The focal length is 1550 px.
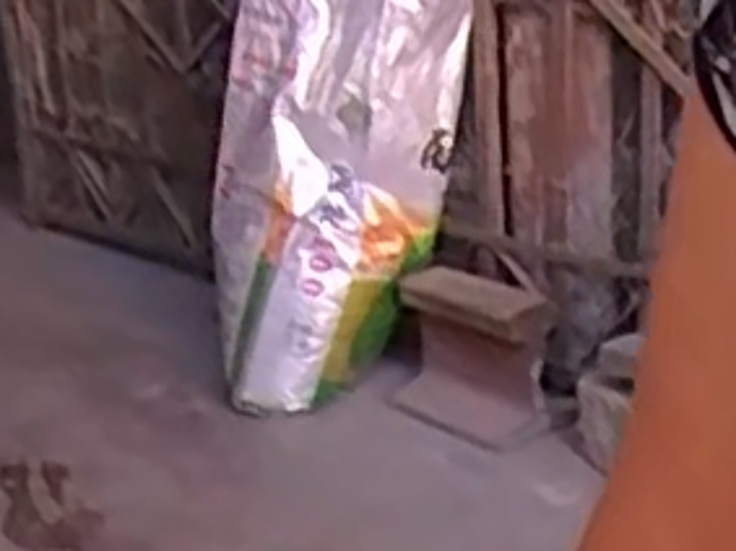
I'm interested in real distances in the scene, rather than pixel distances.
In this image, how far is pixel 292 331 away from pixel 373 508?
25.6cm

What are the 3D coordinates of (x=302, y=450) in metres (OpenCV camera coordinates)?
(-0.069, 0.188, 1.660)

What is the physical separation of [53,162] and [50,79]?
17.4 cm

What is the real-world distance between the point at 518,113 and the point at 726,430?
4.374ft

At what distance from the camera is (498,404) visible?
5.461ft

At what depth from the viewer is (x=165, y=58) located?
2.131 meters

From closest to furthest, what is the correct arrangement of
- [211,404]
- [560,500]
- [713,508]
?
[713,508], [560,500], [211,404]

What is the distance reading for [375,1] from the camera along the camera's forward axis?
1620mm

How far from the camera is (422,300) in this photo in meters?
1.699

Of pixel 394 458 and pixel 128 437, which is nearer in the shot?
pixel 394 458

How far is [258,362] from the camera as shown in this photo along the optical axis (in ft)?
5.673

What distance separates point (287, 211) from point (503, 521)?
0.423 m

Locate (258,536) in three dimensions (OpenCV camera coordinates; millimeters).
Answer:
(-104, 250, 1479)

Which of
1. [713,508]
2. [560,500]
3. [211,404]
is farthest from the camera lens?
[211,404]

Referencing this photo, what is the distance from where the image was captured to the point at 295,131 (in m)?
1.671

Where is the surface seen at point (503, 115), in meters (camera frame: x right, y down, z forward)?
(0.147, -0.173, 1.685)

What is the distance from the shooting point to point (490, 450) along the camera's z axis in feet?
5.298

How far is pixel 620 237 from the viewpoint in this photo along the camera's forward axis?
1.606m

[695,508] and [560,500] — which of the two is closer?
[695,508]

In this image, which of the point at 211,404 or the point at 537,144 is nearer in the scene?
the point at 537,144

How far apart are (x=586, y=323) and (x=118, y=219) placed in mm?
882

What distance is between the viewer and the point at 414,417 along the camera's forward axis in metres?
1.716

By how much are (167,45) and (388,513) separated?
0.831 m
